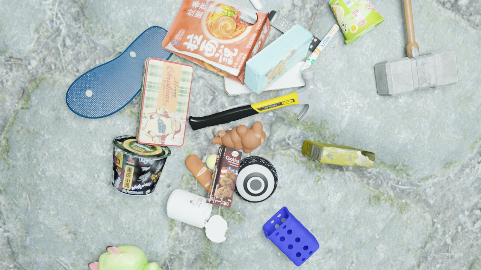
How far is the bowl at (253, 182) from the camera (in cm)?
86.9
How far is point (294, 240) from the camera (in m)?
0.840
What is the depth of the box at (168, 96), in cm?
82.9
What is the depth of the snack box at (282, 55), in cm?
78.9
